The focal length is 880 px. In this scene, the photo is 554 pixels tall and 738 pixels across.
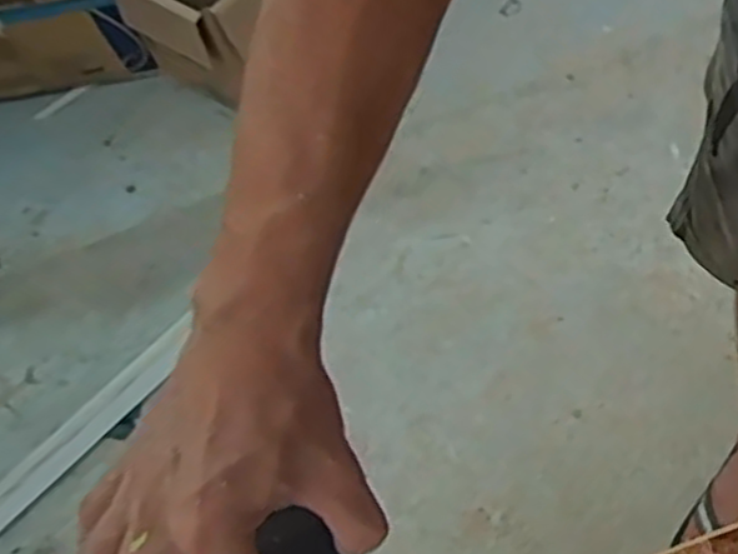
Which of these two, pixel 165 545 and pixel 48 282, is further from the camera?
pixel 48 282

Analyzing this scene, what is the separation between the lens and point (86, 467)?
133.0cm

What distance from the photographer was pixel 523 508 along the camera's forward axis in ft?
3.754

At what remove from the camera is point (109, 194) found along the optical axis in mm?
1614

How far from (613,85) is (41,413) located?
104.7cm

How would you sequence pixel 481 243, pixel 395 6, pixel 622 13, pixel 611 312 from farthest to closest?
pixel 622 13 → pixel 481 243 → pixel 611 312 → pixel 395 6

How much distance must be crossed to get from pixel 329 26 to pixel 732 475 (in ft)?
2.929

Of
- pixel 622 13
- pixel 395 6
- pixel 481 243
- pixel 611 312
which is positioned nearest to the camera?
pixel 395 6

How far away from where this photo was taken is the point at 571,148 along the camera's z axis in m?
1.468

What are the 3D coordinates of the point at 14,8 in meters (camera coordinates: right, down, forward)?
(-0.568, -0.444, 1.597)

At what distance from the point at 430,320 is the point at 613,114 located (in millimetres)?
506

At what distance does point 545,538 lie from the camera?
111.0 cm

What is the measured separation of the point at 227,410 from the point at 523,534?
82.7 cm

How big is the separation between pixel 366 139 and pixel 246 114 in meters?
0.049

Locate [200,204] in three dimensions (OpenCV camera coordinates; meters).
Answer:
(-0.266, -0.119, 1.528)

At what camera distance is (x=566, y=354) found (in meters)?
1.253

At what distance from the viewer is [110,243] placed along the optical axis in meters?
1.538

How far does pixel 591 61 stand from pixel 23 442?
1091 millimetres

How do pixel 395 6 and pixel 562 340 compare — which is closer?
pixel 395 6

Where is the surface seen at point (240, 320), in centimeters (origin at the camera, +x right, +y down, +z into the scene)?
(-5.1, 1.8, 38.4)

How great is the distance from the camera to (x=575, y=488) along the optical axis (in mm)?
1141

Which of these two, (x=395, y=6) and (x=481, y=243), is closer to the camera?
(x=395, y=6)

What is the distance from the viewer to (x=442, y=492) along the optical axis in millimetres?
1181
